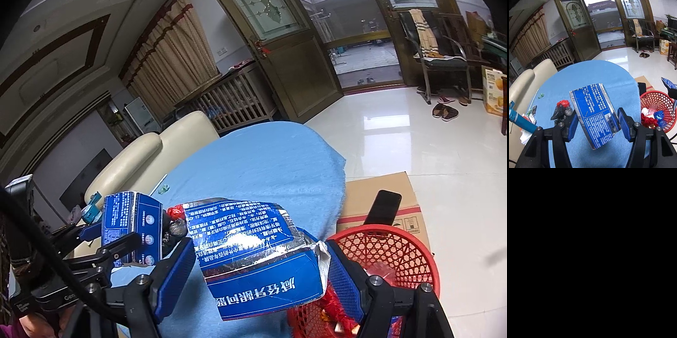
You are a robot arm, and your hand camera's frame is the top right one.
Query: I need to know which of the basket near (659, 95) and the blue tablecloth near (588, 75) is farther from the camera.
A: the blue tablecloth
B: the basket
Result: A
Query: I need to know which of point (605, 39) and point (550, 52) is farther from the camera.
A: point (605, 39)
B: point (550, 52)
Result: A
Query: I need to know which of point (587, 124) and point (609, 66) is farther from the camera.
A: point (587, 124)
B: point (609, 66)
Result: B
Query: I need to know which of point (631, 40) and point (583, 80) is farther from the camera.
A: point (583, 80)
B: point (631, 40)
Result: B
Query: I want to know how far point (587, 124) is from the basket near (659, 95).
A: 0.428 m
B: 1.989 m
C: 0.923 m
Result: A
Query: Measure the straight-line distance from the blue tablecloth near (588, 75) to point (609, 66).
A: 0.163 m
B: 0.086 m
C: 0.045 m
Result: A
